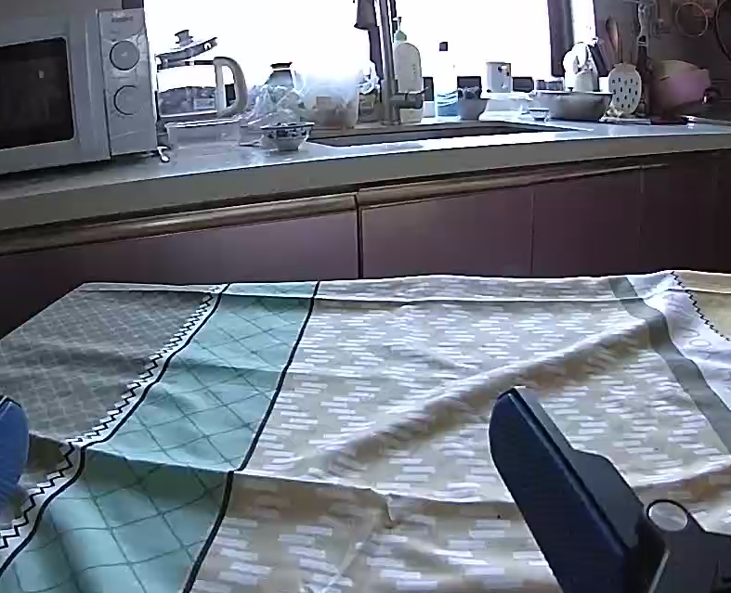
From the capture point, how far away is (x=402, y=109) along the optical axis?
4.349ft

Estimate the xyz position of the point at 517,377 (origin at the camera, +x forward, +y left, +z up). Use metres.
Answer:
(0.351, -0.097, -0.051)

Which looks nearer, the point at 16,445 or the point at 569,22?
the point at 16,445

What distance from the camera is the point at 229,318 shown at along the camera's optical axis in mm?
461

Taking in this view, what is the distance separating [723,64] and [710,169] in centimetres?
85.6

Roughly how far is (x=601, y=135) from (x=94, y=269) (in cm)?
95.4

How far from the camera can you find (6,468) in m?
0.09

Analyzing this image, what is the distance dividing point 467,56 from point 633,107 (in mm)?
600

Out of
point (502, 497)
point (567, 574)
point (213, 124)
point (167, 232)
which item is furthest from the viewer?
point (213, 124)

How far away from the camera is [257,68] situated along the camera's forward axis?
1305mm

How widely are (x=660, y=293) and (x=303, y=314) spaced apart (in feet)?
1.04

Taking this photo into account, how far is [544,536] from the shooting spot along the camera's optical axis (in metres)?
0.09

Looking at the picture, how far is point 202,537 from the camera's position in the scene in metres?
0.23

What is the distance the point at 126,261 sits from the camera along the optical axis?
685 millimetres

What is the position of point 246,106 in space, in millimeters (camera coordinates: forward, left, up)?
(1150, 247, 406)

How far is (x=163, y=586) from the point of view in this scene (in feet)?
0.65

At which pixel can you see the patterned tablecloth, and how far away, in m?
(392,480), 0.275 m

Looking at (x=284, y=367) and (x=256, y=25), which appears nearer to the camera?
(x=284, y=367)
